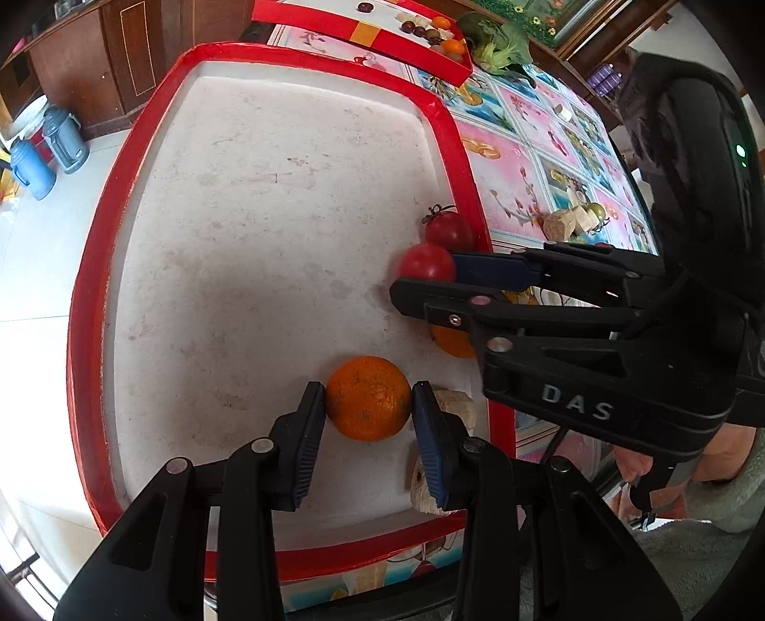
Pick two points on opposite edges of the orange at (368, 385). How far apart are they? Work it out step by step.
Actual size ≈ 3.5 cm
Opposite edges: (368, 355), (368, 442)
Apparent size = 442 - 355 = 87 px
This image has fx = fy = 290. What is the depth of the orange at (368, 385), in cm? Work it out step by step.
Depth = focal length · actual size / apparent size = 290 · 3.5 / 87 = 11.7 cm
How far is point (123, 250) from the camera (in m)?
0.104
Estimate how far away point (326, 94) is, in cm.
17.8
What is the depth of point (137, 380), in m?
0.098
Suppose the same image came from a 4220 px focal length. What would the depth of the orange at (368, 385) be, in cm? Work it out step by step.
Depth = focal length · actual size / apparent size = 4220 · 3.5 / 87 = 169.8 cm
